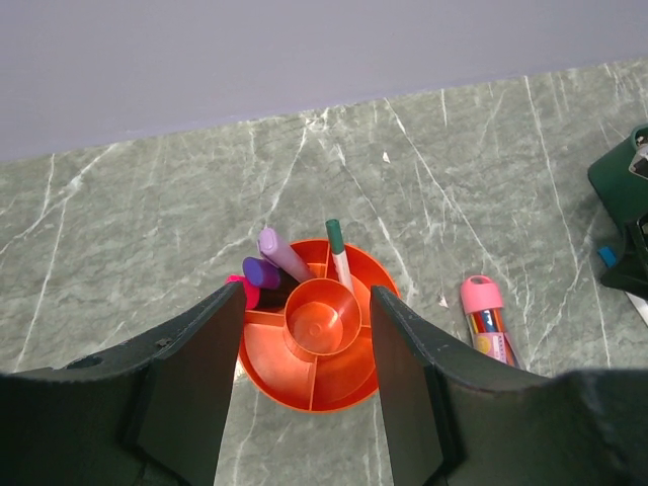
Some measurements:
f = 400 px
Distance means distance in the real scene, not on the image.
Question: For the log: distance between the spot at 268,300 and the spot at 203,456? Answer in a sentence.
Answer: The 3D distance between the spot at 268,300 and the spot at 203,456 comes to 23.9cm.

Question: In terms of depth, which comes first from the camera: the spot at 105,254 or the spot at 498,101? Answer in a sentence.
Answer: Of the two, the spot at 105,254 and the spot at 498,101, the one nearest the camera is the spot at 105,254.

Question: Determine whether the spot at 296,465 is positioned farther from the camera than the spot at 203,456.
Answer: yes

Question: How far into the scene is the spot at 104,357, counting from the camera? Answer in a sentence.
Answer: Measured from the camera, the spot at 104,357 is 7.7cm away.

